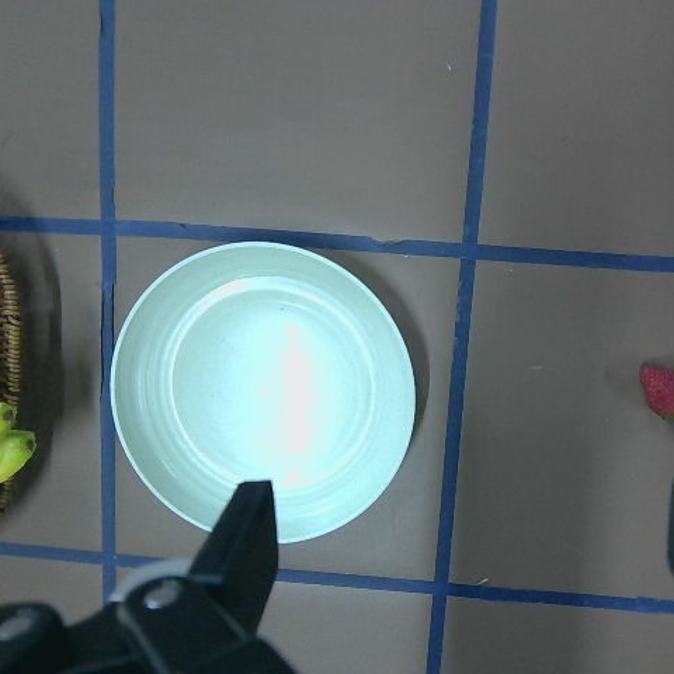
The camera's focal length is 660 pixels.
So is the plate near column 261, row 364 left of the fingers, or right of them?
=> left
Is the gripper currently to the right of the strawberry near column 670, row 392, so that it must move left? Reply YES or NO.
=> NO
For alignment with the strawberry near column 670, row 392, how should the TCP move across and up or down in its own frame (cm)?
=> 14 cm to the right, 5 cm down
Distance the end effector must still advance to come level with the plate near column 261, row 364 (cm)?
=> around 27 cm
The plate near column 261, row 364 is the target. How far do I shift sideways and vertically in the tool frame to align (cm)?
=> 12 cm to the left, 4 cm down
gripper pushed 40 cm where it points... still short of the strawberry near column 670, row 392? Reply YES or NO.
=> NO
